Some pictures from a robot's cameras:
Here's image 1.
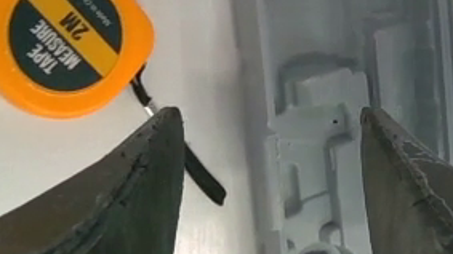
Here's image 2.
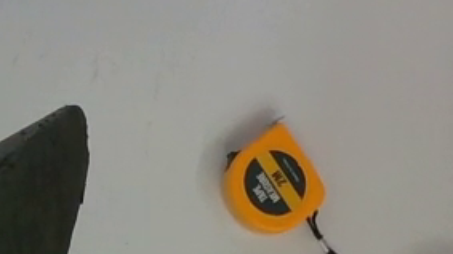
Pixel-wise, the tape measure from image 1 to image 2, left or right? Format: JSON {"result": "right"}
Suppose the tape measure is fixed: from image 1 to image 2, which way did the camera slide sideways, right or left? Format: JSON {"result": "left"}
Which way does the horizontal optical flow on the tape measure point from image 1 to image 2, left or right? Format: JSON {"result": "right"}
